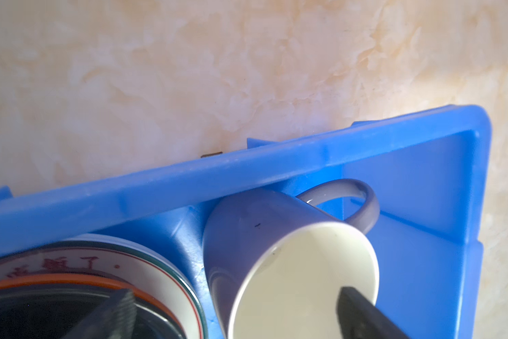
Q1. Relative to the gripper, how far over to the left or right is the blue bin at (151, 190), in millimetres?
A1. left by 27

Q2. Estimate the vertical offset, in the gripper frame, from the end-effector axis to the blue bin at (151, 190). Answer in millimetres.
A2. up by 48

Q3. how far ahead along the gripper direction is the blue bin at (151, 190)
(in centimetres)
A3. 0.7

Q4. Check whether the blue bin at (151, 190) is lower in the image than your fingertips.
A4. no

